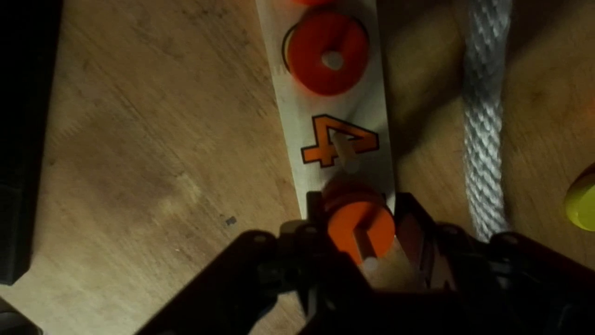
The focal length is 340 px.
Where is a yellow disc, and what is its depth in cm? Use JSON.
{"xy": [579, 201], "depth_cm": 19.7}
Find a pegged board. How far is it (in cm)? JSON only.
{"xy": [350, 113], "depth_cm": 16.9}
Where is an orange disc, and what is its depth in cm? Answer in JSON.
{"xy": [327, 51], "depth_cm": 15.1}
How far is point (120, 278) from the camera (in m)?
0.21
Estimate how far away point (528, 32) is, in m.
0.17
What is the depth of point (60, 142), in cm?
17.8
